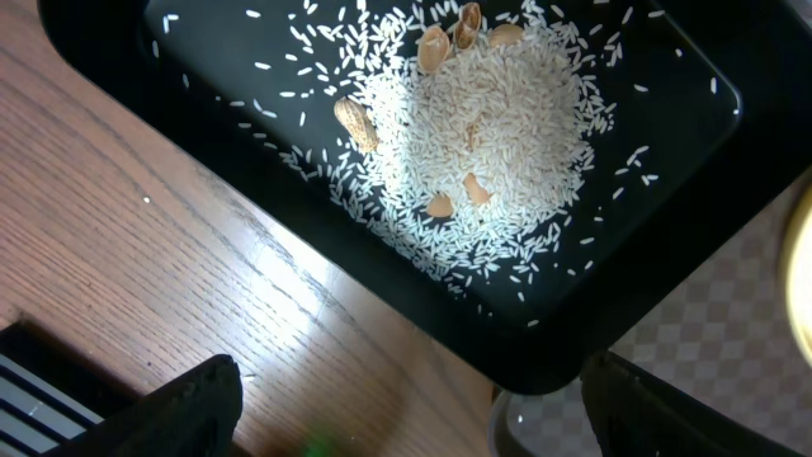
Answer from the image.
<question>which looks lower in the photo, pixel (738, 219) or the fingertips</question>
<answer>In the photo, the fingertips appear lower than pixel (738, 219).</answer>
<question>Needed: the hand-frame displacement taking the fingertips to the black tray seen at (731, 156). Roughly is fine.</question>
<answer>155 mm right, 17 mm up and 121 mm forward, relative to the hand.</answer>
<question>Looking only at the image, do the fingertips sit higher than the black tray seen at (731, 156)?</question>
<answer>No.</answer>
